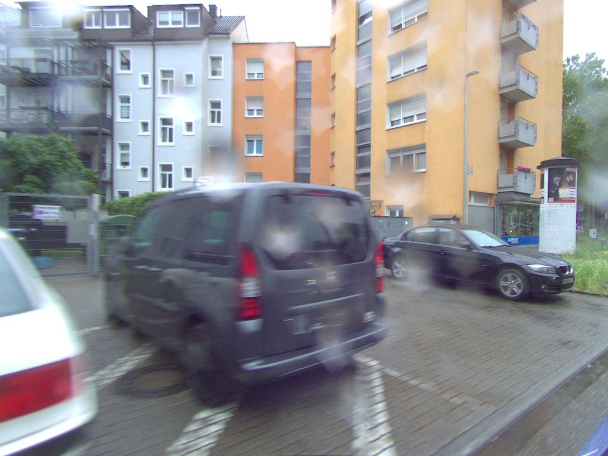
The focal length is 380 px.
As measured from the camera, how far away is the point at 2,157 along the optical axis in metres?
13.9

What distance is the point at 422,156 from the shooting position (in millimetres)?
21365

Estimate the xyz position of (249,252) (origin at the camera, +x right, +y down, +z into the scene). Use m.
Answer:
(-0.39, 0.17, 2.74)

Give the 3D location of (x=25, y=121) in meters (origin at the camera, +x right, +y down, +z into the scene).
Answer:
(-20.10, -7.45, 28.14)

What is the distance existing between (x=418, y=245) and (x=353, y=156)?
16829mm

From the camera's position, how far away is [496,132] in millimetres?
20664

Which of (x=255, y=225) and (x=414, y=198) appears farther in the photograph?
(x=414, y=198)

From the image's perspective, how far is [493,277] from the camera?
7551 mm

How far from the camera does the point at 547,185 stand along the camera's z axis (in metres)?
15.8

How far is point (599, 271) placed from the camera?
9444mm

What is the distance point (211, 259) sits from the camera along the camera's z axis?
3051mm

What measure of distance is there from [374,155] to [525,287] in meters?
17.3

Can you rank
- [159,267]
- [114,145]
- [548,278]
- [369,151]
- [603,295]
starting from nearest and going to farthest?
[159,267] → [548,278] → [603,295] → [369,151] → [114,145]

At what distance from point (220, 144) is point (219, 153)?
62cm

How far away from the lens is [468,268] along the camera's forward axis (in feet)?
25.8

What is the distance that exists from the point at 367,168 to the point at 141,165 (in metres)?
16.0

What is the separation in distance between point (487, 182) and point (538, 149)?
7.42 meters

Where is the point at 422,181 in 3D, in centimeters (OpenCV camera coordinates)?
(661, -250, 2073)

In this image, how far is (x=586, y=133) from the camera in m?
33.0

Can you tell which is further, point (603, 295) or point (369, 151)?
point (369, 151)

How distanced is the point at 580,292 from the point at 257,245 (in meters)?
8.34

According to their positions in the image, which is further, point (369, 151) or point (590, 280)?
point (369, 151)

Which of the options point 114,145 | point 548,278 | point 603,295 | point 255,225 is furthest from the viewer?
point 114,145
